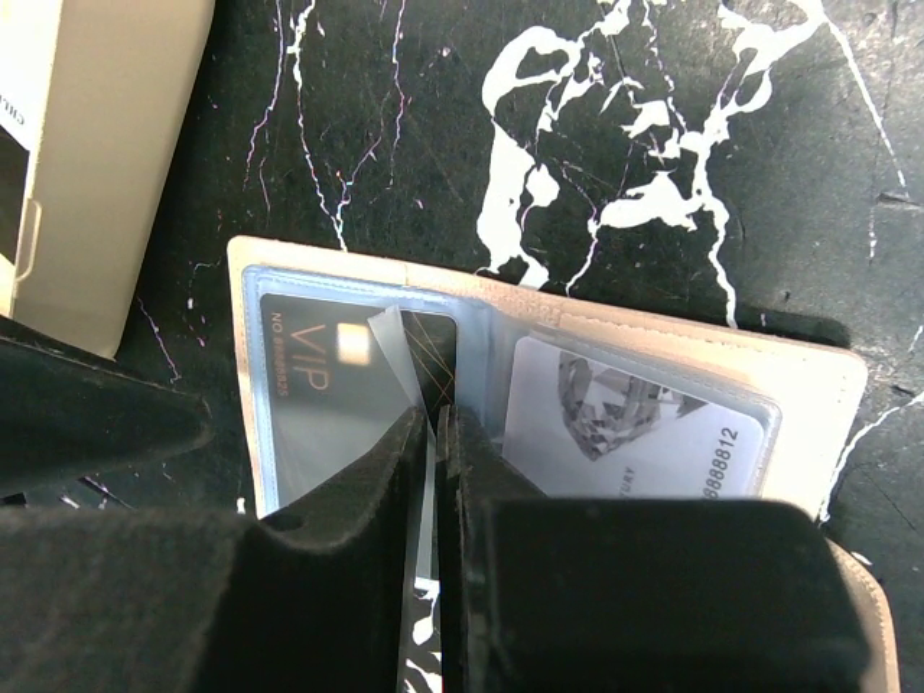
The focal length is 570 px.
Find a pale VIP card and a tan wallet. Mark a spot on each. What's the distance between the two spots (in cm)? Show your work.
Pale VIP card: at (598, 432), depth ≈ 12.8 cm
Tan wallet: at (816, 383), depth ≈ 11.1 cm
Gap across the image ≈ 4.1 cm
Depth gap = 12.8 - 11.1 = 1.7 cm
Straight-line distance = √(gap across the image² + depth gap²) = √(4.1² + 1.7²) = 4.4 cm
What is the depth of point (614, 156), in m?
0.116
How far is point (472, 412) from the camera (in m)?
0.134
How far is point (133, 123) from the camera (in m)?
0.136
